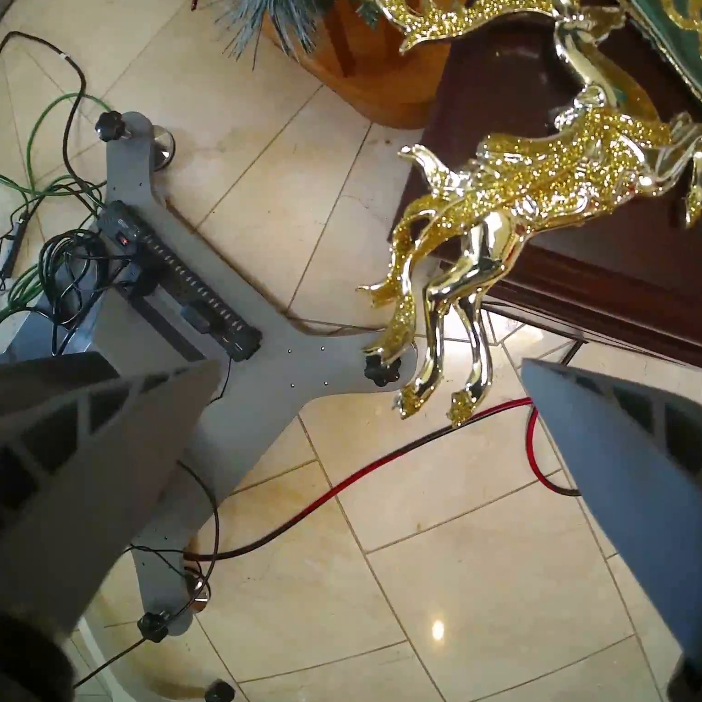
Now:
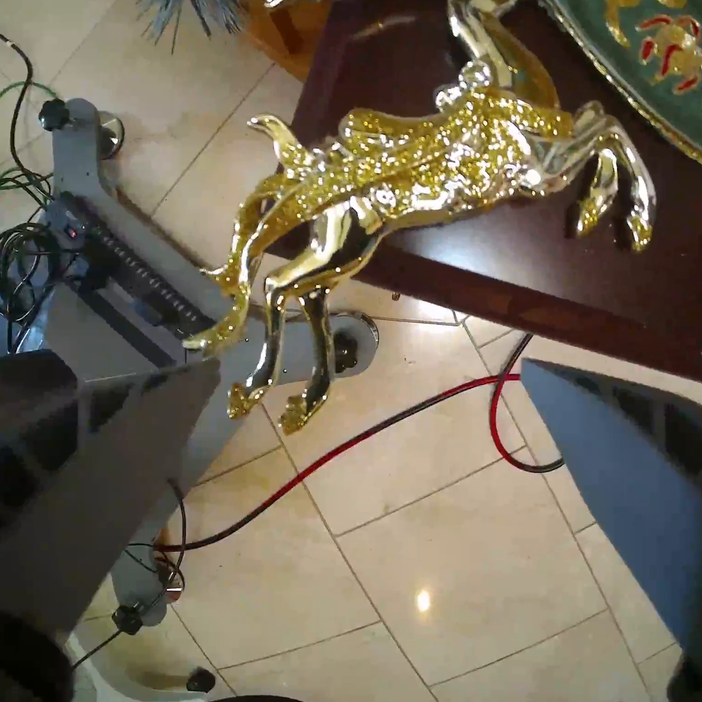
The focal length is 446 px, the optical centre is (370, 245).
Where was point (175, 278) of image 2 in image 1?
[220, 288]
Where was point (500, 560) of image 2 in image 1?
[530, 583]
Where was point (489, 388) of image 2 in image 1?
[526, 409]
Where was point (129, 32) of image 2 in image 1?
[184, 51]
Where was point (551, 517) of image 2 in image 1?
[583, 541]
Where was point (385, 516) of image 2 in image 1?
[417, 535]
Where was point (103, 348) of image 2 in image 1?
[149, 353]
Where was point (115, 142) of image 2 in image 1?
[166, 155]
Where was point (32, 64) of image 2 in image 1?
[86, 77]
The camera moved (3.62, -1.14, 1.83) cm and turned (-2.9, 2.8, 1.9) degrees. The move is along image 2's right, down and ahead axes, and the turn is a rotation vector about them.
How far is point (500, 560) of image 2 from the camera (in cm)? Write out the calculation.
In image 1: (530, 583)
Lens distortion: too large to triangulate
Estimated depth ≈ 76.7 cm
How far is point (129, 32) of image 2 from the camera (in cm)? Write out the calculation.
In image 1: (184, 51)
Lens distortion: too large to triangulate
Estimated depth ≈ 89.4 cm
